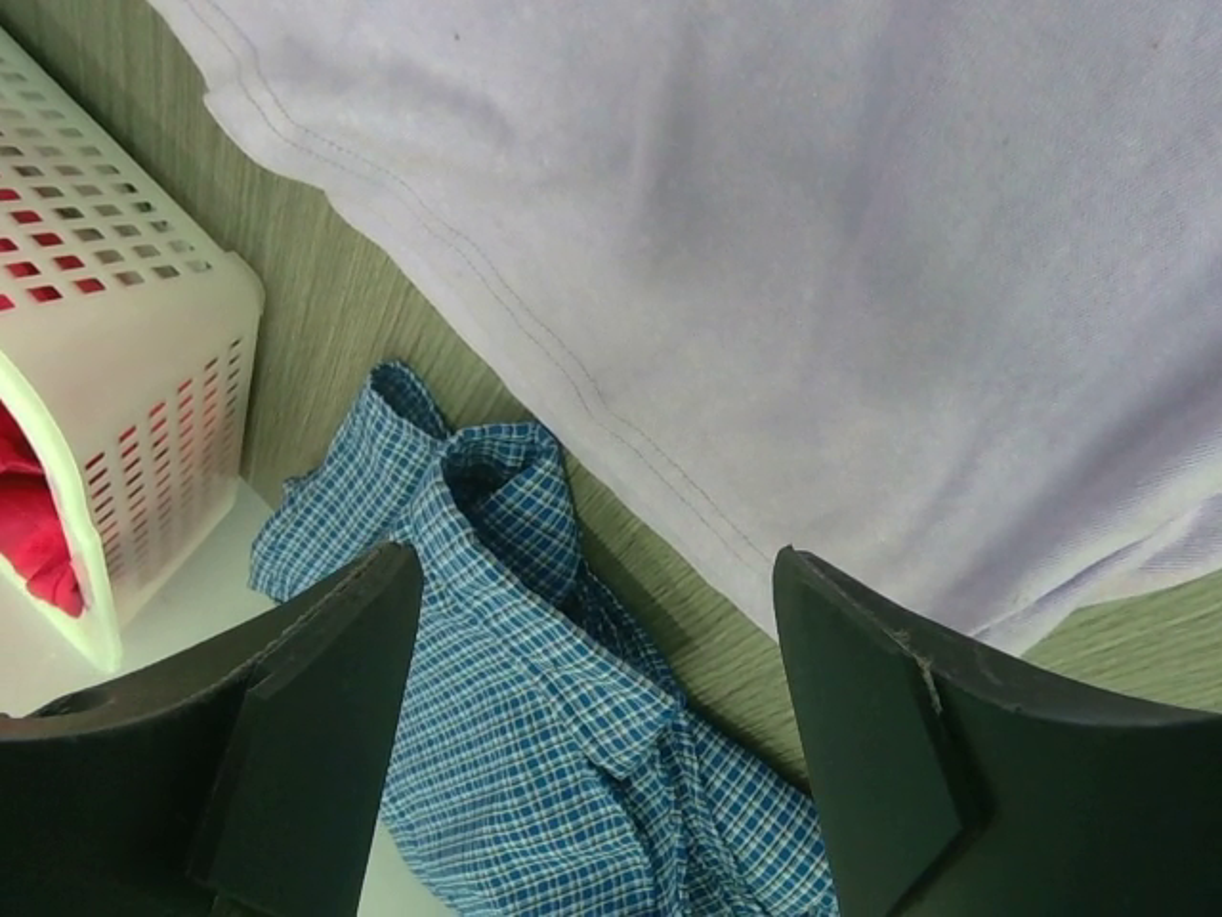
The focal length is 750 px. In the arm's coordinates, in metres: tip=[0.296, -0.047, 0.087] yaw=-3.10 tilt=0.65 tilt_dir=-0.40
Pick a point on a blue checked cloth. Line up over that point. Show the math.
Blue checked cloth: at (558, 784)
Where the gripper would land: (754, 401)
Gap right in the picture ≈ -0.040 m
Gap up in the picture ≈ -0.158 m
Picture right, in the arm's axes = (cos(yaw), sin(yaw)) = (cos(-3.10), sin(-3.10)) = (-0.999, -0.042)
Picture up, in the arm's axes = (-sin(yaw), cos(yaw)) = (0.042, -0.999)
Move = gap right × picture right + gap up × picture up = -0.040 × (-0.999, -0.042) + (-0.158) × (0.042, -0.999) = (0.033, 0.160) m
Target = tip + move = (0.296, -0.047) + (0.033, 0.160) = (0.329, 0.113) m
Length of the move = √(0.033² + 0.160²) = 0.163 m
Lined up before the move (within 0.02 m)? 0.163 ≥ 0.02, so no
